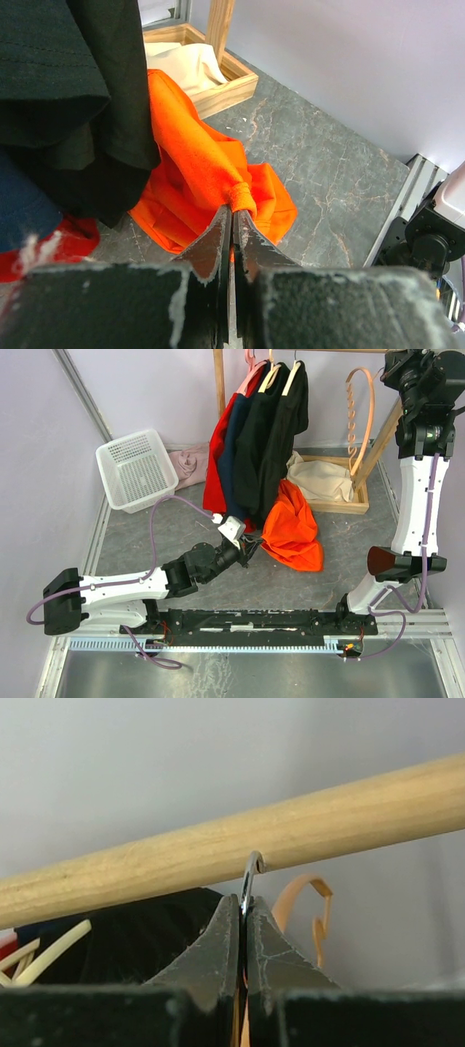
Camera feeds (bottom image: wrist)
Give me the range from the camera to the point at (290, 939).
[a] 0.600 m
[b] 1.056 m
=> a
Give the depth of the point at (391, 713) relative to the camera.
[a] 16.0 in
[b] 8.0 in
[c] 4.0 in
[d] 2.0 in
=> a
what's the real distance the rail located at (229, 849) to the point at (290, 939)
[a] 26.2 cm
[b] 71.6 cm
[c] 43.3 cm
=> c
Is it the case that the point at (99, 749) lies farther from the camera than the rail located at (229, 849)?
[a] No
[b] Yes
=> b
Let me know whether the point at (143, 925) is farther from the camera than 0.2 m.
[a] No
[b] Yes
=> b
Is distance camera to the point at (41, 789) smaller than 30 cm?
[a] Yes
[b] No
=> b
